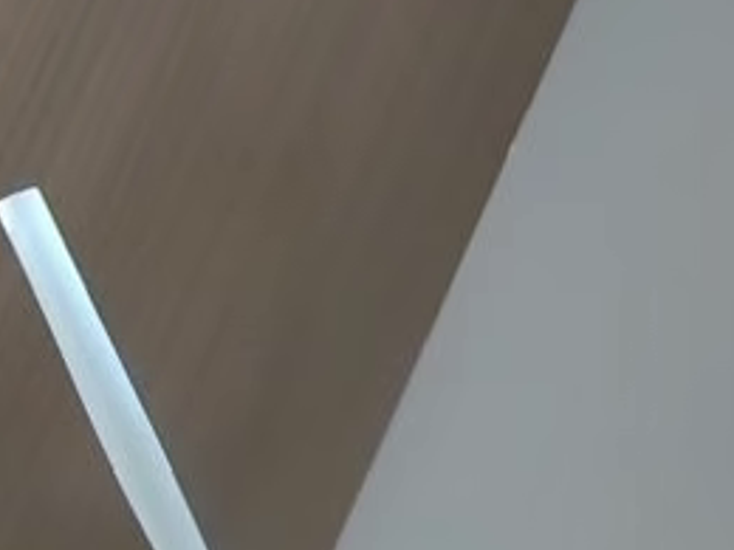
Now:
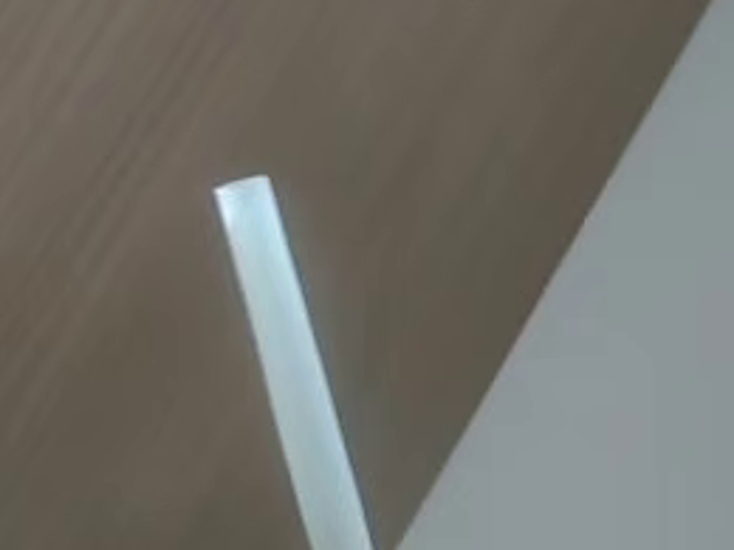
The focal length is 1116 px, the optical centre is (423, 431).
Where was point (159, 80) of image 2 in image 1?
[29, 87]
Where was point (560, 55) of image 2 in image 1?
[445, 11]
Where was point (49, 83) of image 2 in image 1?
out of view
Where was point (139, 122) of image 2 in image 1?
[15, 129]
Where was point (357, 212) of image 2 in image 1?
[255, 189]
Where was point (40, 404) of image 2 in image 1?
out of view
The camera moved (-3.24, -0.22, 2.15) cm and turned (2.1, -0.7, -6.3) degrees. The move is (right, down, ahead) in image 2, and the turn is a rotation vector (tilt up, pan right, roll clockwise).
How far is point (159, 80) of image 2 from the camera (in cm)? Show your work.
Same point in image 1: (29, 87)
Lens distortion: small
Corrected for the turn = (29, 87) rotated by (-2.1, 0.7, 6.3) degrees = (86, 93)
Shift in x = 86 − 159 = -73 px
Pixels from centre = 86 − 423 = -337 px
Depth = (focal length × move right − pixels from centre × move ahead) ÷ shift = (1116 × (-3.24) − (-337) × 2.15) ÷ (-73) = (-3615.84 − (-724.55)) ÷ (-73) = -2891.29 ÷ (-73) = 39.6 cm
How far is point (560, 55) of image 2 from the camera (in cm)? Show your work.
Same point in image 1: (445, 11)
Lens distortion: small
Corrected for the turn = (445, 11) rotated by (-2.1, 0.7, 6.3) degrees = (501, 62)
Shift in x = 501 − 560 = -59 px
Pixels from centre = 501 − 423 = 78 px
Depth = (focal length × move right − pixels from centre × move ahead) ÷ shift = (1116 × (-3.24) − 78 × 2.15) ÷ (-59) = (-3615.84 − 167.7) ÷ (-59) = -3783.54 ÷ (-59) = 64.1 cm
